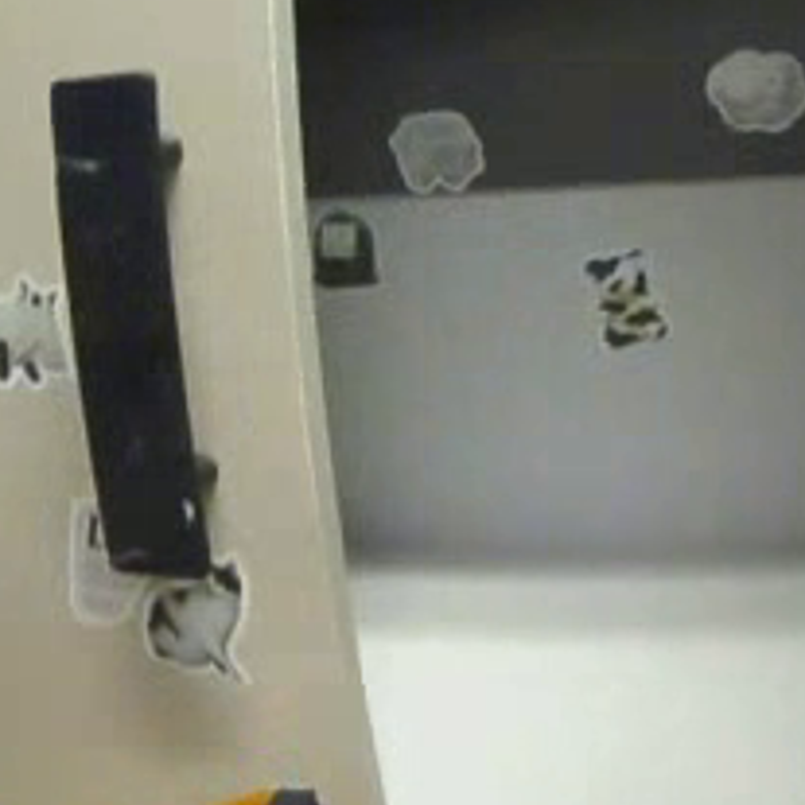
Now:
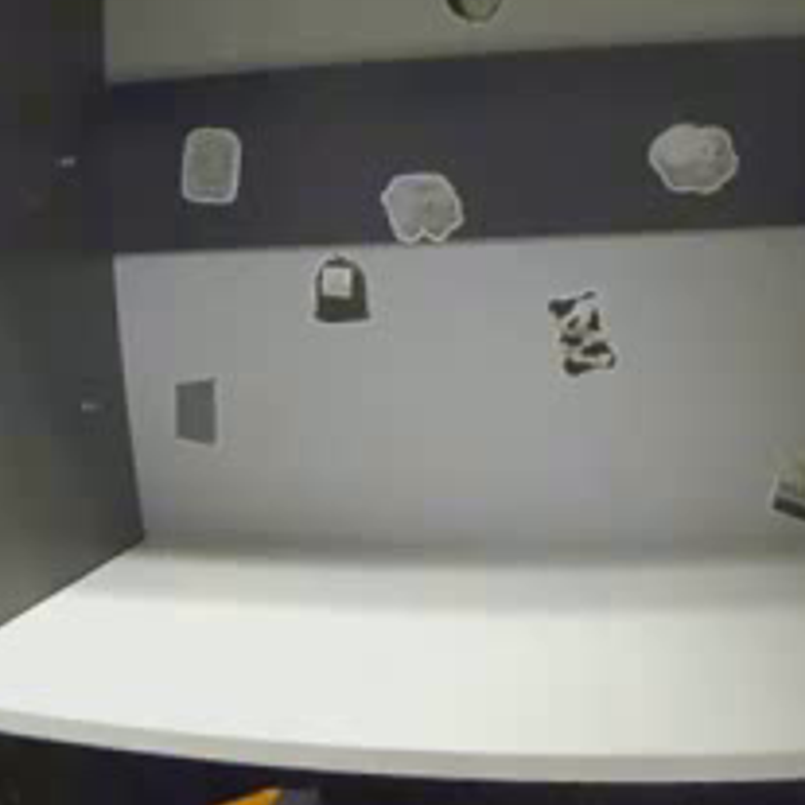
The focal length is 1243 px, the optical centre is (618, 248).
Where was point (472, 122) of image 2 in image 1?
[495, 52]
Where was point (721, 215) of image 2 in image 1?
[790, 159]
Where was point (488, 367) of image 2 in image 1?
[516, 339]
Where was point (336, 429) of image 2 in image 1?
[339, 412]
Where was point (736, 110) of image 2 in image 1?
out of view
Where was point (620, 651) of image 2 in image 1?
[678, 690]
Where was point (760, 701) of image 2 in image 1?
out of view
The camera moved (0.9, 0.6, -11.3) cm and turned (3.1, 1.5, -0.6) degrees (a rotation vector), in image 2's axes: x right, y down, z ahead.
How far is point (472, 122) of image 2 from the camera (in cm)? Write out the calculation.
In image 1: (495, 52)
Lens distortion: too large to triangulate
Depth ≈ 72.8 cm
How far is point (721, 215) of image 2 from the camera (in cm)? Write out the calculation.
In image 1: (790, 159)
Lens distortion: too large to triangulate
Depth ≈ 72.2 cm
